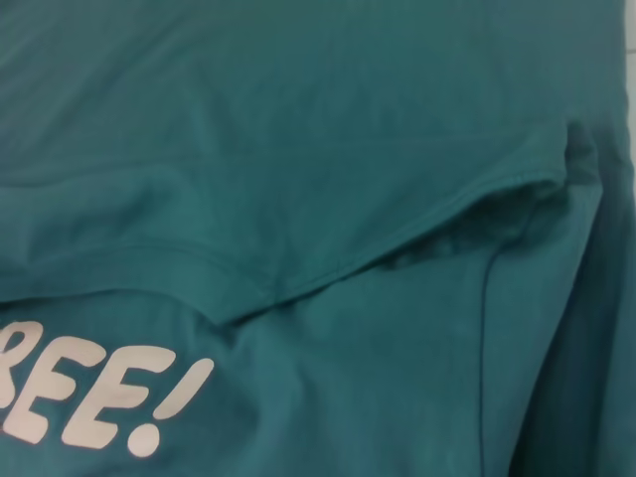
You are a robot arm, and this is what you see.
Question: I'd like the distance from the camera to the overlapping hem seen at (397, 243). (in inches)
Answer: Approximately 10.5 inches.

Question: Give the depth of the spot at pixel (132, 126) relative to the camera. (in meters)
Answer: Approximately 0.395 meters.

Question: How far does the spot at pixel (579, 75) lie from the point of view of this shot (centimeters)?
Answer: Approximately 28.2 centimeters.

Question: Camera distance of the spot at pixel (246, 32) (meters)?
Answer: Approximately 0.401 meters.

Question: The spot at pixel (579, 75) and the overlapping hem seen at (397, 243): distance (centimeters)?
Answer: Approximately 11.7 centimeters.

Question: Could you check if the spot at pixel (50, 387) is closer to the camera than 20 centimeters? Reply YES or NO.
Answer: NO.

